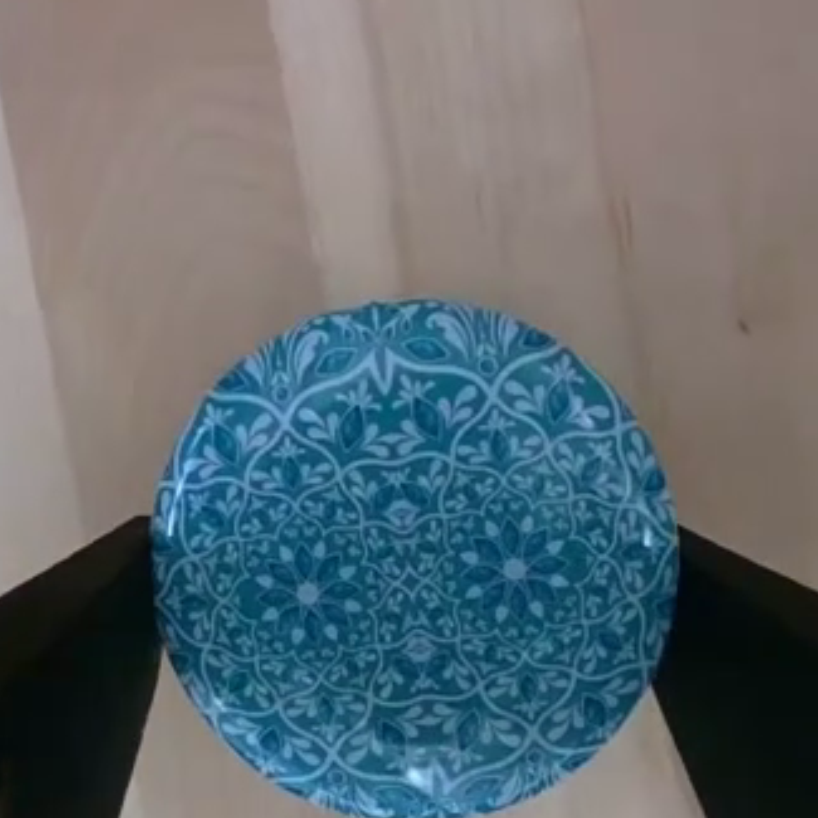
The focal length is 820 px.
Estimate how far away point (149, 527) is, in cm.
10.0
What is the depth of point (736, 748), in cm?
8.2
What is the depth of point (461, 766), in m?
0.091
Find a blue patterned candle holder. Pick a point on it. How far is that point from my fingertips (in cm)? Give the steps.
Where the fingertips would meet: pixel (397, 556), depth ≈ 11.0 cm
Blue patterned candle holder: pixel (419, 527), depth ≈ 8.9 cm
Forward = object depth - fingertip depth = 8.9 - 11.0 = -2.1 cm
Right of the fingertips ≈ 0.0 cm
Down from the fingertips ≈ -0.7 cm
Straight-line distance = √(forward² + right² + down²) = √((-2.1)² + 0.0² + (-0.7)²) = 2.2 cm
